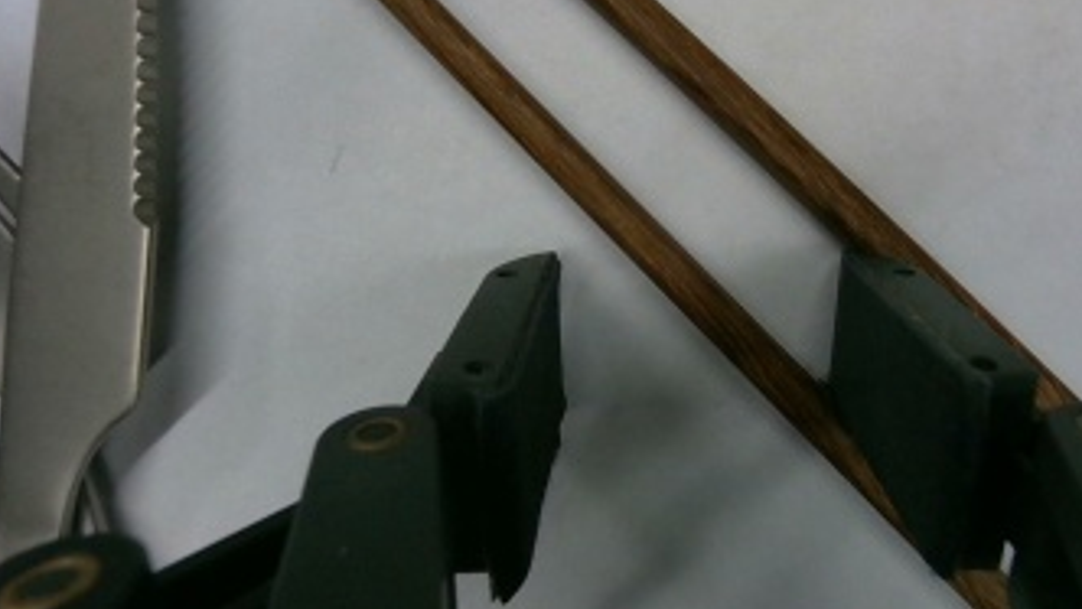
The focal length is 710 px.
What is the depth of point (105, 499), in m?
0.108
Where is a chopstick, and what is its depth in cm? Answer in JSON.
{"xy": [682, 278], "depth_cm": 10.7}
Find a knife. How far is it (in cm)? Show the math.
Position in the image: (86, 210)
Edge pixels: (17, 215), (153, 229)
Span in pixels = sqrt((153 - 17)^2 + (229 - 215)^2) = 137 px
Real span ≈ 2.0 cm
Depth = focal length * real span / span in pixels = 710 * 2.0 / 137 = 10.4 cm
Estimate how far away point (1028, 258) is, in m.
0.108
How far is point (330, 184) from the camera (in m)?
0.105
